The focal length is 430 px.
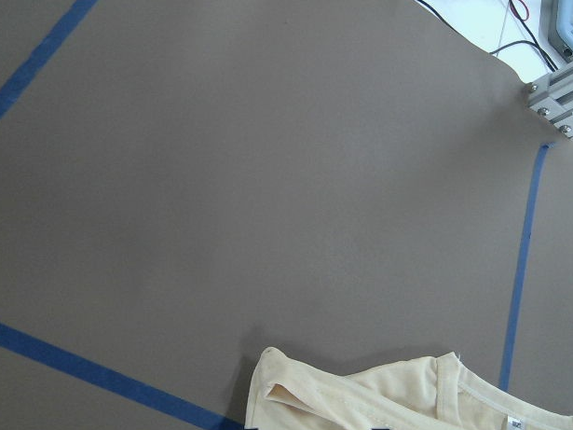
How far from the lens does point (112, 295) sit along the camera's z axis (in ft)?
0.80

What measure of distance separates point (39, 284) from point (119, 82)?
5.23 inches

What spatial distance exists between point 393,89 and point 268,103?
0.397ft

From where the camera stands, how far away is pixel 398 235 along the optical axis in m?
0.33

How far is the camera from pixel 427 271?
13.23 inches

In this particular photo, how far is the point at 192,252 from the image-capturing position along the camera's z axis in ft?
0.88

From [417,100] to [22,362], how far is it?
0.34 m

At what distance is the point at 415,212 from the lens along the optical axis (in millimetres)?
347

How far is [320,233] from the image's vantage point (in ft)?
1.01

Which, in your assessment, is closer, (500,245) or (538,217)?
(500,245)

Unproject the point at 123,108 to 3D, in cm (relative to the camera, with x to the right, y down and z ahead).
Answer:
(-10.3, -6.7, 27.4)

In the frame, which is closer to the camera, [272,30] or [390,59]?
[272,30]

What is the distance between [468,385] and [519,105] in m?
0.28

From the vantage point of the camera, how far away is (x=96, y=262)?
0.24m

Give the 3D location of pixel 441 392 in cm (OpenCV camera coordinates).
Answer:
(11.1, 12.7, 31.0)

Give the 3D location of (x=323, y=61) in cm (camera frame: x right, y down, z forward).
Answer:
(3.0, -12.4, 35.0)

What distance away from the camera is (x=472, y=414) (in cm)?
31.8

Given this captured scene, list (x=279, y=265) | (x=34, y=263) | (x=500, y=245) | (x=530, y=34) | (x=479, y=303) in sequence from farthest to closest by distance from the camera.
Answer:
(x=530, y=34), (x=500, y=245), (x=479, y=303), (x=279, y=265), (x=34, y=263)

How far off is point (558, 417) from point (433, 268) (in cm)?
16.3

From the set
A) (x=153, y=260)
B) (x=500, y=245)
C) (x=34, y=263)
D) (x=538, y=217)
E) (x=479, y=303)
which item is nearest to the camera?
(x=34, y=263)

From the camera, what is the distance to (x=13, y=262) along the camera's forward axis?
8.96 inches

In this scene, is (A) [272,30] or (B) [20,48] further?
(A) [272,30]

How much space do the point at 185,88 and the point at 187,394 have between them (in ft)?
0.64
